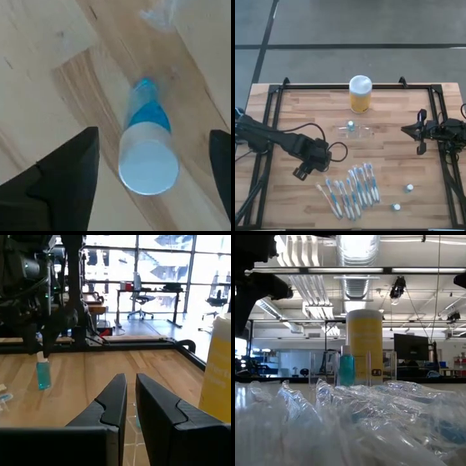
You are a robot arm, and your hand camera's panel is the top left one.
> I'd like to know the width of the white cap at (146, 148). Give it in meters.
0.021 meters or so.
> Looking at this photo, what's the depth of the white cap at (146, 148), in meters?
It's roughly 0.105 meters from the lens.
